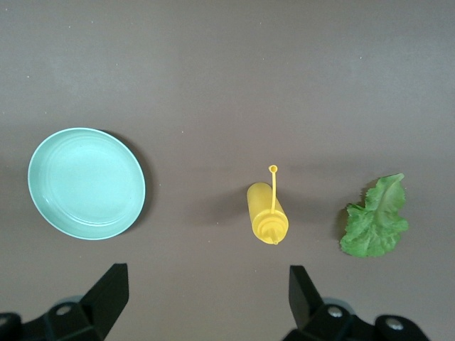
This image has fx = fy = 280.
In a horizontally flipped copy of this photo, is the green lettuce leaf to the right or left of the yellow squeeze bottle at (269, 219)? left
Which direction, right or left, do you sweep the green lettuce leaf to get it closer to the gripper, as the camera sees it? left
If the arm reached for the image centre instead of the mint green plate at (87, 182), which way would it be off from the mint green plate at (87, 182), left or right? right
